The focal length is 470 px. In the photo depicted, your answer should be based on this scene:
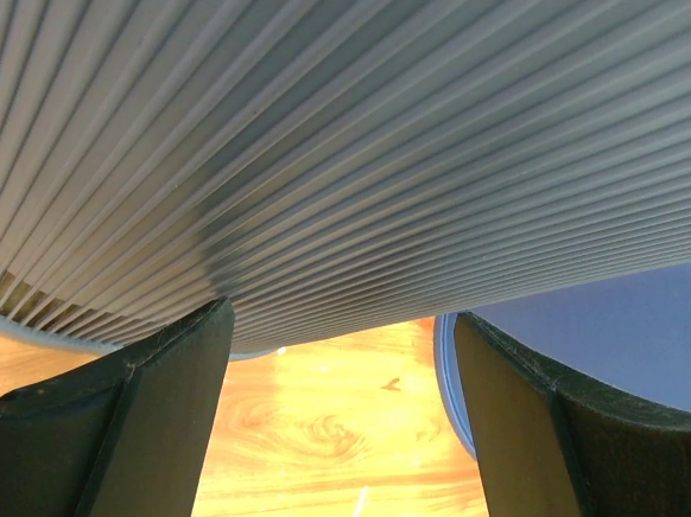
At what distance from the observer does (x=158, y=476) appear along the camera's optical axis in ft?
0.307

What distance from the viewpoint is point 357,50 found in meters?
0.072

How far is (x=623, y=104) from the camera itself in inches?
3.10

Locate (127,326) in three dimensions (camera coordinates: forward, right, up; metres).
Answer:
(0.202, -0.096, -0.030)

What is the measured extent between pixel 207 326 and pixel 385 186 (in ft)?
0.199

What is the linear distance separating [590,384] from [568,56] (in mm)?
59

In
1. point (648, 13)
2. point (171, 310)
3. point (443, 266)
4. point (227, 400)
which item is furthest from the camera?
point (227, 400)

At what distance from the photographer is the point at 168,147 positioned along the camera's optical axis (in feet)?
0.316

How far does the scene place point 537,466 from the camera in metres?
0.083

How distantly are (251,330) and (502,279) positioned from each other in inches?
4.03

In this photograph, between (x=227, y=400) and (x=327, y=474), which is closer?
(x=227, y=400)

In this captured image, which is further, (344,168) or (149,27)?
(344,168)

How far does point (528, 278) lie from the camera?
0.142 m

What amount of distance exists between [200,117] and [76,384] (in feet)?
0.174

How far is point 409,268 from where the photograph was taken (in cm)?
13.7

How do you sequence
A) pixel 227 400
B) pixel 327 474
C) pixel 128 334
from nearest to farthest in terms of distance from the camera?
pixel 128 334 < pixel 227 400 < pixel 327 474

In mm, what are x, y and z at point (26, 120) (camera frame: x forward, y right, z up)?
(98, -68, 30)

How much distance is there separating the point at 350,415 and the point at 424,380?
0.093 meters

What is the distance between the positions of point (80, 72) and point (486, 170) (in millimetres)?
80

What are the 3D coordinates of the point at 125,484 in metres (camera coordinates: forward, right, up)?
(0.079, -0.038, -0.039)

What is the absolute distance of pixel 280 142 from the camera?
0.092m

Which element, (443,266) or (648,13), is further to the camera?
(443,266)

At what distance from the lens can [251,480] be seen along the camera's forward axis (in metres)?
0.299
